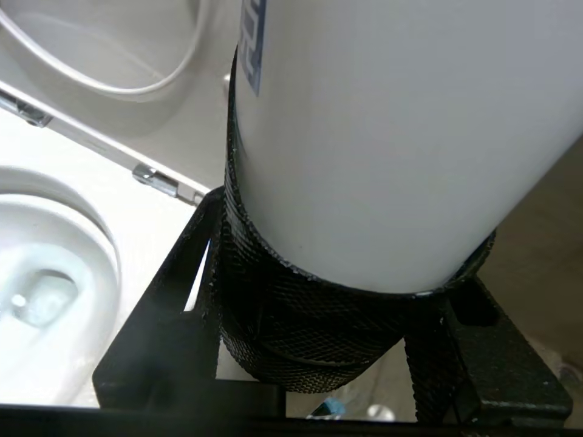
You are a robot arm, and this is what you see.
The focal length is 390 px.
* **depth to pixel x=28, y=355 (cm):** 49
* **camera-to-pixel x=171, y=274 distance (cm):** 9
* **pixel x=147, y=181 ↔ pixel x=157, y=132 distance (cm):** 8
